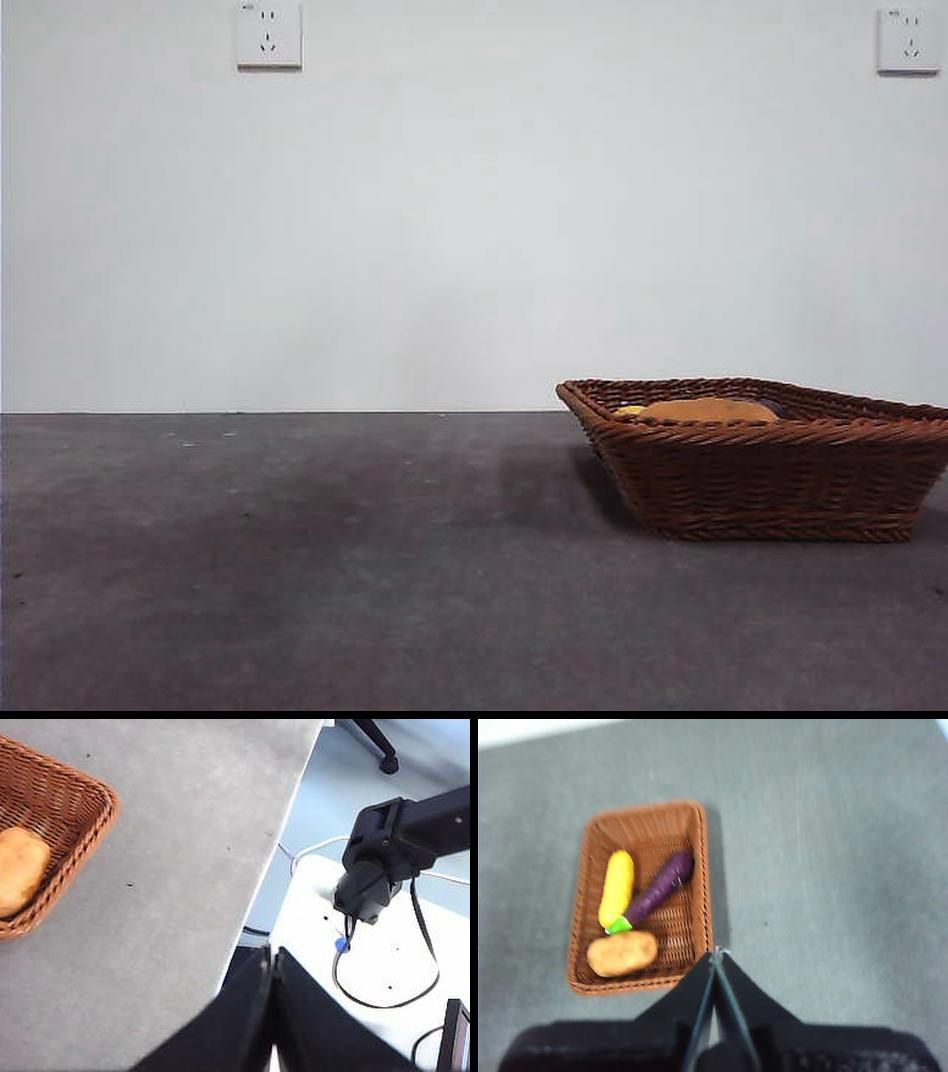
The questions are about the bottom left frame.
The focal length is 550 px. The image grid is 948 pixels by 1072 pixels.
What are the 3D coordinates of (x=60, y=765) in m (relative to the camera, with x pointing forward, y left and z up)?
(0.572, 0.177, 0.132)

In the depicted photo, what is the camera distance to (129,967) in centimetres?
56.0

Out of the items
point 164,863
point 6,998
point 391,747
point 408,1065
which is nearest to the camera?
point 408,1065

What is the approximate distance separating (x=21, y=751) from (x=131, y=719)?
0.185 meters

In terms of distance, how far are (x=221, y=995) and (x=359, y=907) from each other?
1.730 ft

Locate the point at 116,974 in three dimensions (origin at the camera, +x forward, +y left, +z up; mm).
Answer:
(554, 114, -76)

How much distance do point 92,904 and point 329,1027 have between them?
0.518 meters

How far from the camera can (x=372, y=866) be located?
1.831 feet

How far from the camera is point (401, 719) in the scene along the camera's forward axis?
1991 mm

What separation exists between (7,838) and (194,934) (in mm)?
203

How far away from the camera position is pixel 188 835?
651 millimetres

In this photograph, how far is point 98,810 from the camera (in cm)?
58.2

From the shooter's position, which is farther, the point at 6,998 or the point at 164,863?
the point at 164,863

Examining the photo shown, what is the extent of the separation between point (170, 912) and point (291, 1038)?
1.662 ft

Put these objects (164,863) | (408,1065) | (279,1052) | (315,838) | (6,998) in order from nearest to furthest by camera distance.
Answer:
(408,1065) → (279,1052) → (6,998) → (164,863) → (315,838)

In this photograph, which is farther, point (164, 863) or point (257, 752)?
point (257, 752)

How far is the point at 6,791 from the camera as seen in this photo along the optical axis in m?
0.606

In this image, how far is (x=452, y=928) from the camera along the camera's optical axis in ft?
2.179

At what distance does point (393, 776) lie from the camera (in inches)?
72.48

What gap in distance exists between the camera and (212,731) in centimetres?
73.8

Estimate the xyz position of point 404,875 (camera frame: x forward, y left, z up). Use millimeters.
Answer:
(556, -173, 20)

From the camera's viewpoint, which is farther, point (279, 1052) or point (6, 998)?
point (6, 998)

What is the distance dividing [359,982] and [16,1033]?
338 millimetres
